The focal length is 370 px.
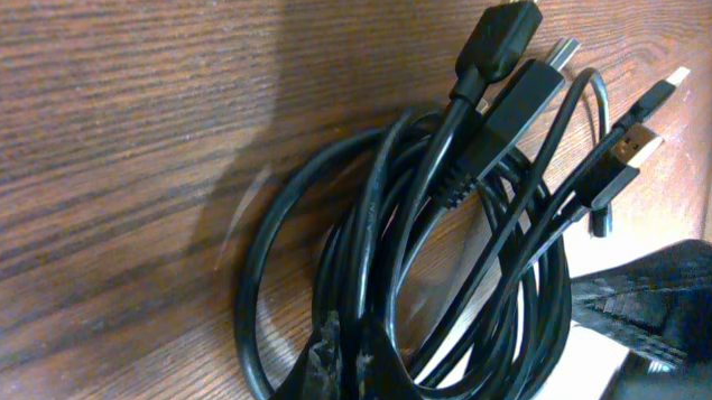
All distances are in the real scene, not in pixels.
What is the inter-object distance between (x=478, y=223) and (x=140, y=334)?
0.139 meters

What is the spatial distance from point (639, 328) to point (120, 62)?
0.805 ft

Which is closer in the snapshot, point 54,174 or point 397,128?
point 54,174

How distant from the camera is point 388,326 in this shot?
9.8cm

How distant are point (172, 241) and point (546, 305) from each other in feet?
0.470

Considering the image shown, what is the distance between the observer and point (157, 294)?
0.087 metres

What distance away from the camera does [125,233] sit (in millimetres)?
81

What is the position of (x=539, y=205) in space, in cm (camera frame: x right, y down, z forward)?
(7.4, 0.2, 14.5)

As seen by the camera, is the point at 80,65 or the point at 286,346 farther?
the point at 286,346

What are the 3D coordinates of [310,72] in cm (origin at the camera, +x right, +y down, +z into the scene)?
(-1.3, -3.7, 10.5)

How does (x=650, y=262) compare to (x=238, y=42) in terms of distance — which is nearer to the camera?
(x=238, y=42)

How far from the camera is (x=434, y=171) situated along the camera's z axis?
106 mm

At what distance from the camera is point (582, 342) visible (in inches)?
11.43

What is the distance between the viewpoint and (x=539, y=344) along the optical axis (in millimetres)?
147

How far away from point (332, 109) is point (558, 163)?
0.551 ft

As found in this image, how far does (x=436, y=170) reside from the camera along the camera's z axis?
106 millimetres

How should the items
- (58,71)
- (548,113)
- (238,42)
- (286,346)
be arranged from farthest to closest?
1. (548,113)
2. (286,346)
3. (238,42)
4. (58,71)

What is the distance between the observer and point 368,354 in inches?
2.72

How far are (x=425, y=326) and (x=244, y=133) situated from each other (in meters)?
0.110

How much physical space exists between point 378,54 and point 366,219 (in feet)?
0.188

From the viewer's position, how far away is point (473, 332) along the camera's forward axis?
0.490 feet

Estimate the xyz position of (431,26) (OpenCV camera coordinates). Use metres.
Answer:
(0.028, -0.064, 0.134)

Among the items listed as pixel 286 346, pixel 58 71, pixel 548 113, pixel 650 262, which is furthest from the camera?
pixel 548 113
